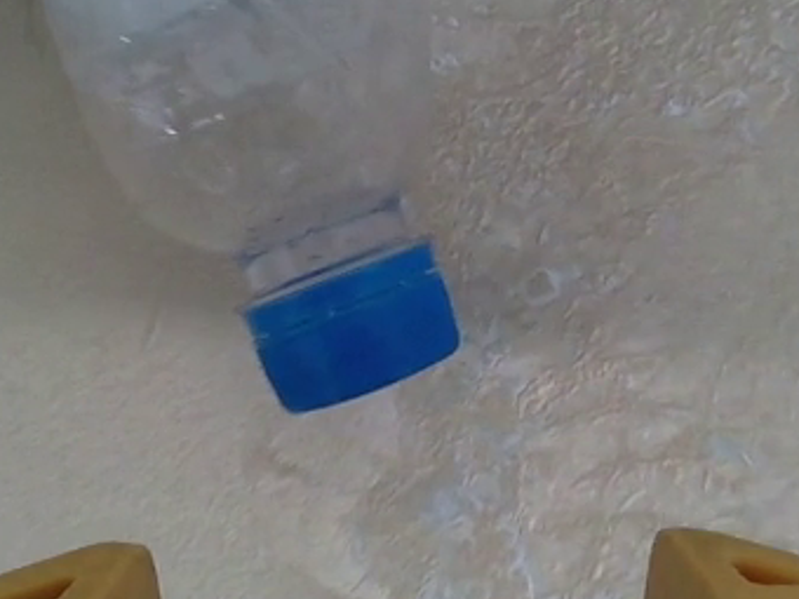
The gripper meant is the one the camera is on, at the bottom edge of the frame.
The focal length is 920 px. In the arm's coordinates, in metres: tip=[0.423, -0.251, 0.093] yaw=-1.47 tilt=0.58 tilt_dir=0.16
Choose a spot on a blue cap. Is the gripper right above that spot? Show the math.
Blue cap: at (346, 339)
Going straight down, the gripper lands at: (408, 486)
Error right in the image ~ -0.009 m
Error up in the image ~ 0.025 m
Image right, in the arm's axes = (cos(yaw), sin(yaw)) = (cos(-1.47), sin(-1.47)) = (0.101, -0.995)
Image up, in the arm's axes = (-sin(yaw), cos(yaw)) = (0.995, 0.101)
Move = error right * image right + error up * image up = -0.009 * (0.101, -0.995) + 0.025 * (0.995, 0.101) = (0.024, 0.011) m
Goal = tip + move = (0.423, -0.251) + (0.024, 0.011) = (0.447, -0.240) m
Distance to move = sqrt(0.024**2 + 0.011**2) = 0.026 m
Lined up (within 0.02 m)? 0.026 >= 0.02, so no
